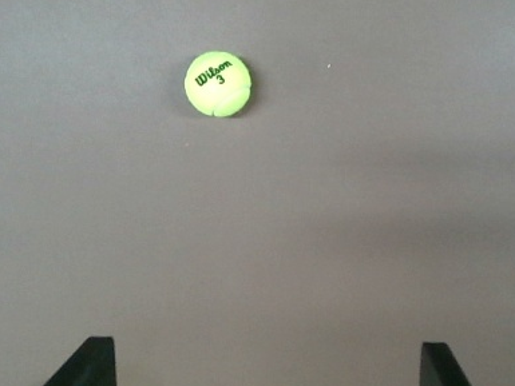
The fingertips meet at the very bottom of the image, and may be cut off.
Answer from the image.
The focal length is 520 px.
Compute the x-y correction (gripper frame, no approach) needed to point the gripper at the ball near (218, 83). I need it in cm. left: 7.3, then up: 12.3
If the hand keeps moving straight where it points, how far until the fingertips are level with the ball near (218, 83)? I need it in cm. 37.1
